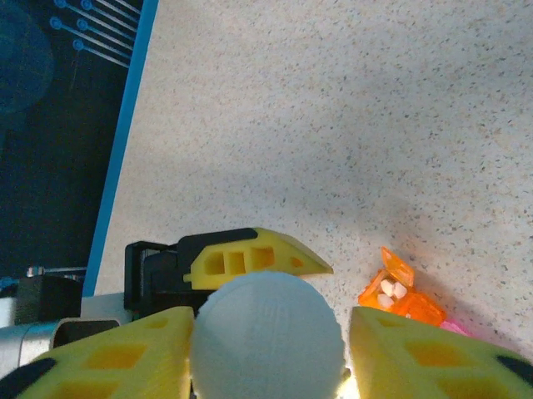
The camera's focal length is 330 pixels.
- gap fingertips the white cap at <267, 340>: 0.011m
